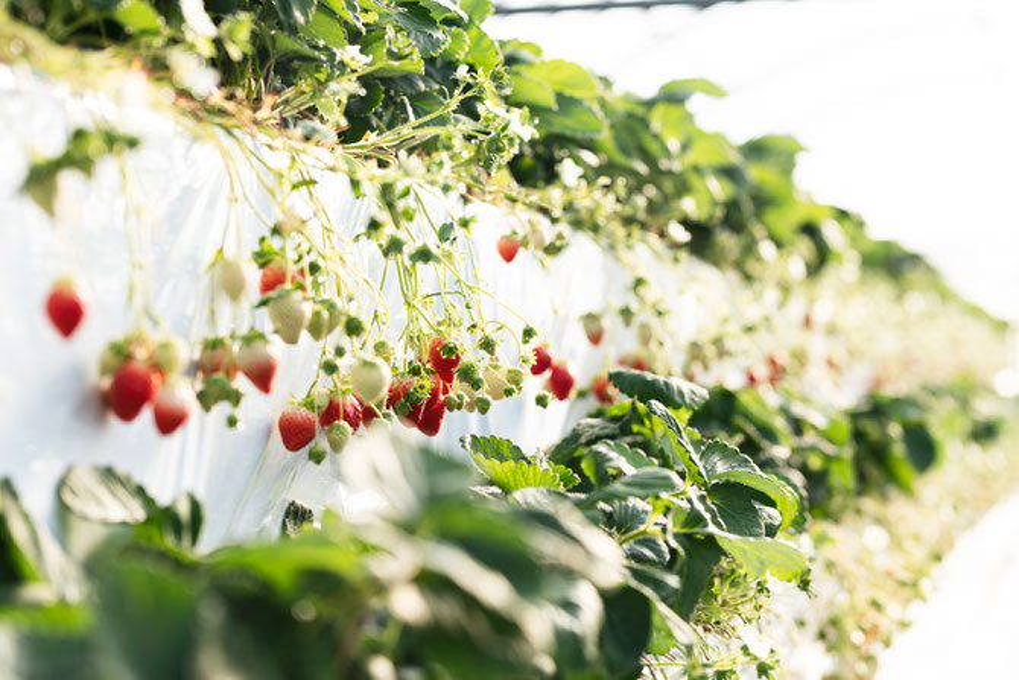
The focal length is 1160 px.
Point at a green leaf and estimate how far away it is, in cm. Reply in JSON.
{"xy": [638, 486], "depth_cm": 83.6}
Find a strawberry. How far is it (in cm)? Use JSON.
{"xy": [133, 388], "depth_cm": 72.1}
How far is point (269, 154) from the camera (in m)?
0.892
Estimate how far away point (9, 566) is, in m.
0.659
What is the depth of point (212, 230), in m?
0.835
